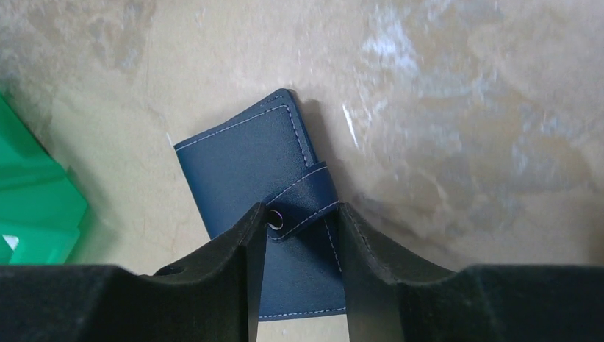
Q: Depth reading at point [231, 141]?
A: 158 mm
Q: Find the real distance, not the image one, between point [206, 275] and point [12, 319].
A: 37 mm
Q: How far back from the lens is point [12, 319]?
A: 32 mm
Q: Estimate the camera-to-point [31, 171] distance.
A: 221 mm
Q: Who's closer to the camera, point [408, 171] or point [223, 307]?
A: Point [223, 307]
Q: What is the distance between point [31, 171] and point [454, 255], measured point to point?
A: 271 mm
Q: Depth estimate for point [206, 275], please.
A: 67 mm
